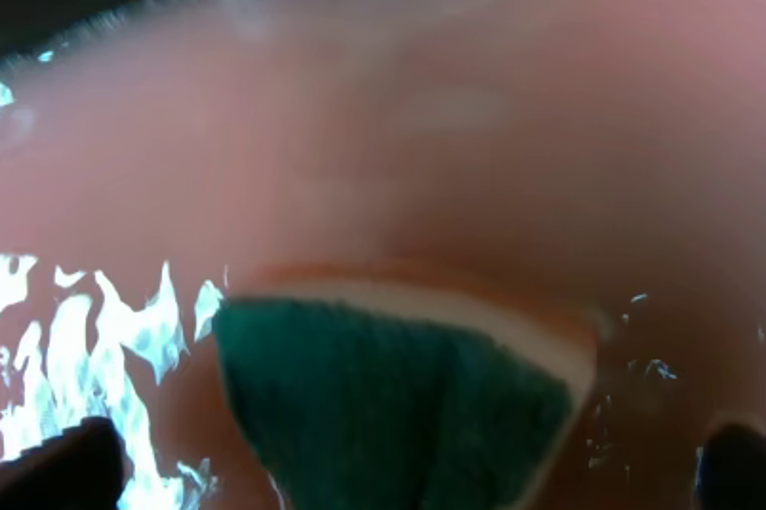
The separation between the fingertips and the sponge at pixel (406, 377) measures 19 millimetres.
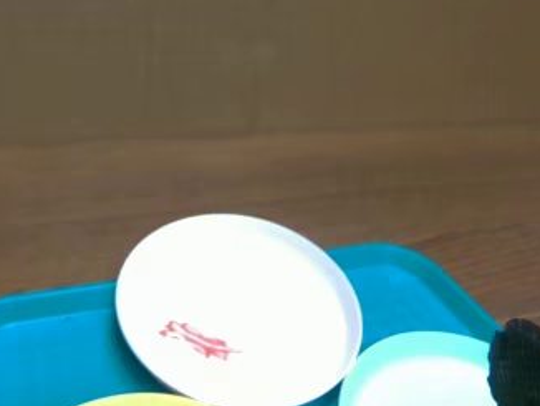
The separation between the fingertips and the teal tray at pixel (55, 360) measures 320 millimetres.
